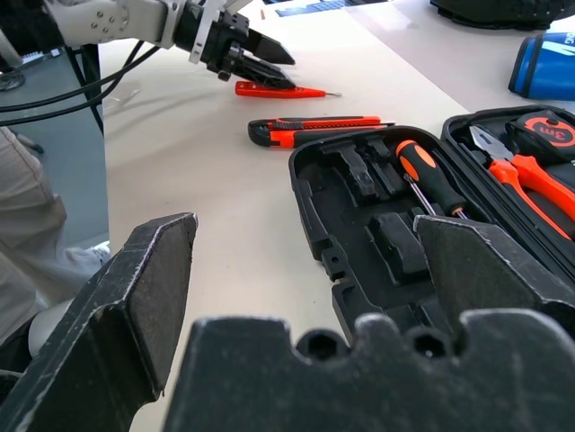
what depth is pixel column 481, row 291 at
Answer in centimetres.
It's roughly 7.2 centimetres from the lens.
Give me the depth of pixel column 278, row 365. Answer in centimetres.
Approximately 4.4 centimetres.
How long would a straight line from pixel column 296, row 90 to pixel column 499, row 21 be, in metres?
It's about 0.306 metres.
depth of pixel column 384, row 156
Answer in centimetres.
Estimated at 29.2 centimetres.
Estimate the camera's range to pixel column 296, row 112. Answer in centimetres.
Pixel column 296, row 112 sits about 36.9 centimetres away.
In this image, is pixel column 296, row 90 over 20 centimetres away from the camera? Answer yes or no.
Yes
